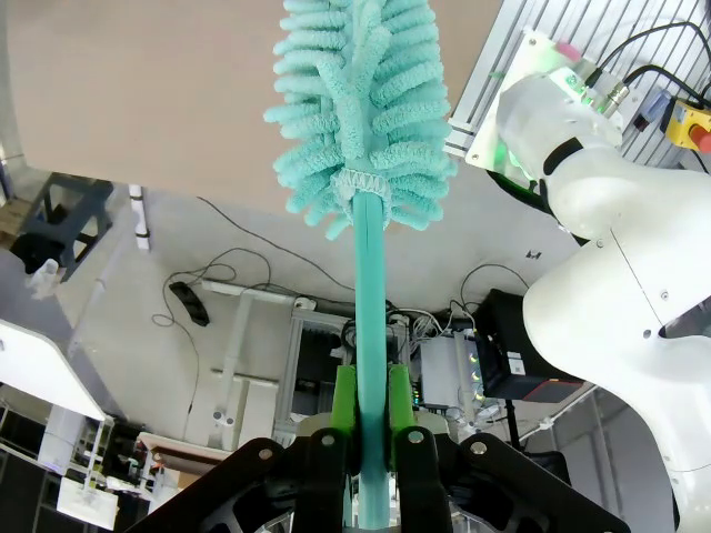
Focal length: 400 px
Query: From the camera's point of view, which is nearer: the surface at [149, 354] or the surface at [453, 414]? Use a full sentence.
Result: Comparing how far the surface at [149, 354] and the surface at [453, 414] are from the camera, the nearer is the surface at [453, 414].
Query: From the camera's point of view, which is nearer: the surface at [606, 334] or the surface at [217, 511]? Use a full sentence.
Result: Comparing how far the surface at [606, 334] and the surface at [217, 511] are from the camera, the nearer is the surface at [217, 511].
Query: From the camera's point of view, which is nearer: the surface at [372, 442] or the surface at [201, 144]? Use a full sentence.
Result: Comparing how far the surface at [372, 442] and the surface at [201, 144] are from the camera, the nearer is the surface at [372, 442].
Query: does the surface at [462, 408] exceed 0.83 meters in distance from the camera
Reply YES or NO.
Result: YES
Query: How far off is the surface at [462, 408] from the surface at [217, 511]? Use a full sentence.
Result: The distance of the surface at [217, 511] from the surface at [462, 408] is about 2.021 meters.
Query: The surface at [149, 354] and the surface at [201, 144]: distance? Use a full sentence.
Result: Going straight from the surface at [149, 354] to the surface at [201, 144] covers 2.690 meters.
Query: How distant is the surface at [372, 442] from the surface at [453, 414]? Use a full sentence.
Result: In the real scene, the surface at [453, 414] and the surface at [372, 442] are separated by 2.039 meters, point to point.
